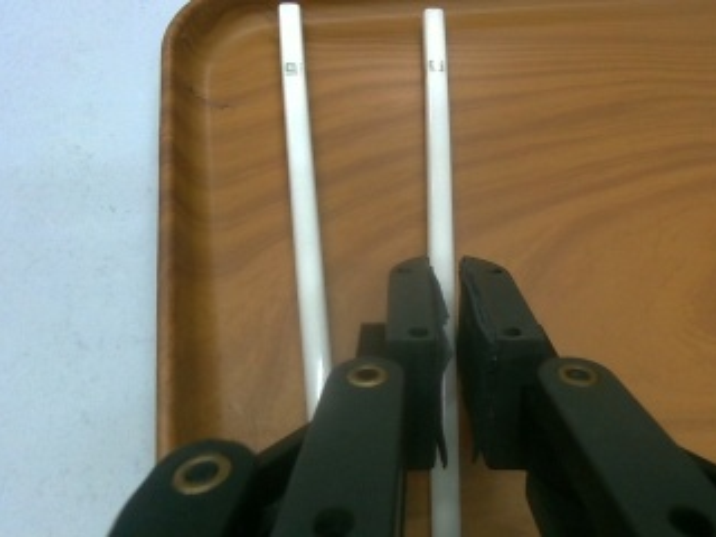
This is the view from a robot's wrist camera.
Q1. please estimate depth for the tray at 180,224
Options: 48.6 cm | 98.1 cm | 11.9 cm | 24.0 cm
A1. 11.9 cm

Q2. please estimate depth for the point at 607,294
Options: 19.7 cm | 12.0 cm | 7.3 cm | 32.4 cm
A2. 12.0 cm

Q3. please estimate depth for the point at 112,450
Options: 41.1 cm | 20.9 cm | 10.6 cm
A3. 10.6 cm

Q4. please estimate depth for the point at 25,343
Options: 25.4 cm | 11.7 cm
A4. 11.7 cm

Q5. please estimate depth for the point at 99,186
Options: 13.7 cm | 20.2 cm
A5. 13.7 cm

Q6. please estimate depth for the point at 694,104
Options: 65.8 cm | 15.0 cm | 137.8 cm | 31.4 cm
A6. 15.0 cm

